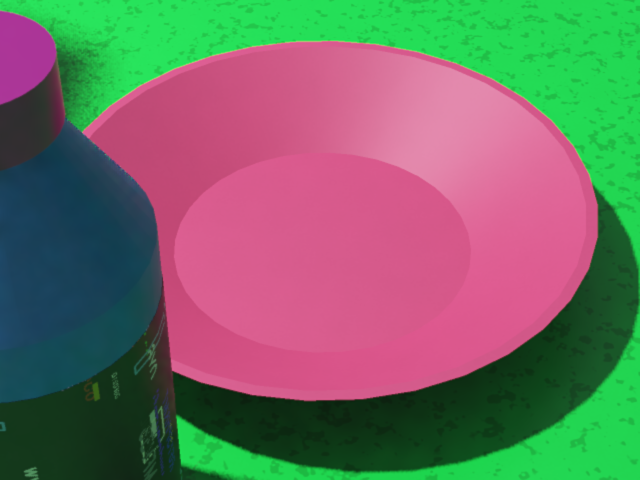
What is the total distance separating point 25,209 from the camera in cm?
24.9

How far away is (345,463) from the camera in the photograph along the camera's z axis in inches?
13.81

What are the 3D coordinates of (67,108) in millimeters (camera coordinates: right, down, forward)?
(-78, -41, 456)

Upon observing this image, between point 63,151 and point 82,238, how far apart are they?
0.051 feet

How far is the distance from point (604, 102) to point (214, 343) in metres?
0.162

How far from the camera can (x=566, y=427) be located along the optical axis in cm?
35.9

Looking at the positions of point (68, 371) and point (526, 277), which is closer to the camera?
point (68, 371)

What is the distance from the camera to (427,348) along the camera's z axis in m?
0.364

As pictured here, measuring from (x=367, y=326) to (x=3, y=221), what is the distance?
14.9 centimetres

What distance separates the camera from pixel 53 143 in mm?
253

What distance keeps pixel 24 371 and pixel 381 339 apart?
0.137 metres

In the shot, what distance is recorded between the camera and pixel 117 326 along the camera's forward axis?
26.3 centimetres

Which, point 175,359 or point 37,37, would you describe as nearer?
point 37,37

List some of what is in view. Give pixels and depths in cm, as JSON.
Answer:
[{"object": "plate", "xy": [350, 216], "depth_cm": 41.1}]

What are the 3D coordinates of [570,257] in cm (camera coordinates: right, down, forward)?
(6.4, 0.4, 37.5)

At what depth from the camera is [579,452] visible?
353mm

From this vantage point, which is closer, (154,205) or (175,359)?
(175,359)

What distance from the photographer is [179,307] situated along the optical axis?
1.247ft
